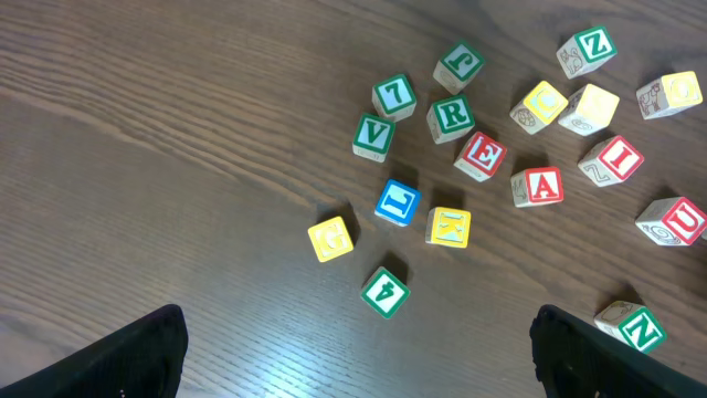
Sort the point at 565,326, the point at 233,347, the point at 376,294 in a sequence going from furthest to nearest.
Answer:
1. the point at 233,347
2. the point at 376,294
3. the point at 565,326

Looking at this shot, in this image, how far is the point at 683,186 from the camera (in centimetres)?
32.6

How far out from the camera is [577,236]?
12.67 inches

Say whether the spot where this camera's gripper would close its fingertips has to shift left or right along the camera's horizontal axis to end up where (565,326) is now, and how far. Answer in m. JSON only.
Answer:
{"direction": "right", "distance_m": 0.049}

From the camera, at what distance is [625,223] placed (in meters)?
0.323

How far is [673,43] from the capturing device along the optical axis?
34.4 cm

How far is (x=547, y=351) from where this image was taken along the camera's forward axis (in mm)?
89

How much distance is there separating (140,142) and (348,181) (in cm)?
20.2

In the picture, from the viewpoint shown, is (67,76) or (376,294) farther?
(67,76)

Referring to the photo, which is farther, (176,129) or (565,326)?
(176,129)

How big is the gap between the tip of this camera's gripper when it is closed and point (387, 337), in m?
0.236

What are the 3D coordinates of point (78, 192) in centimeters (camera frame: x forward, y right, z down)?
(33.4, -26.0, -0.6)

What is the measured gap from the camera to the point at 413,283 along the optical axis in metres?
0.319

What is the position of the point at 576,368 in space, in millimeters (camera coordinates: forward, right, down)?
(78, 48, 37)

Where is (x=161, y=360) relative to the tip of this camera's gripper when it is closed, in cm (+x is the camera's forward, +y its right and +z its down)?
(-1.1, -4.5, 0.5)

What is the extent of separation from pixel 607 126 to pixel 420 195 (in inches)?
7.78

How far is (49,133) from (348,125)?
28.8cm

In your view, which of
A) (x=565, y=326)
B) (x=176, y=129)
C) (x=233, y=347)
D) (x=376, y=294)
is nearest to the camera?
(x=565, y=326)

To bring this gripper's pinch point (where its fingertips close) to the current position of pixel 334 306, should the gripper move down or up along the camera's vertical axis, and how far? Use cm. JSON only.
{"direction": "down", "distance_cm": 6.1}

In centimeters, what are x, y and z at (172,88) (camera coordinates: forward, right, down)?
(34.6, -17.8, -10.7)

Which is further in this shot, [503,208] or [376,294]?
[503,208]

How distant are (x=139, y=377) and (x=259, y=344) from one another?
0.254 m

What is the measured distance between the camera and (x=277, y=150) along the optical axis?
0.336 metres

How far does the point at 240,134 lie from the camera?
0.339 metres

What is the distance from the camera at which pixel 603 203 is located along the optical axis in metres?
0.325

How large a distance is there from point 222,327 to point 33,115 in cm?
27.7

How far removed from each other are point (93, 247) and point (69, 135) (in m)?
0.112
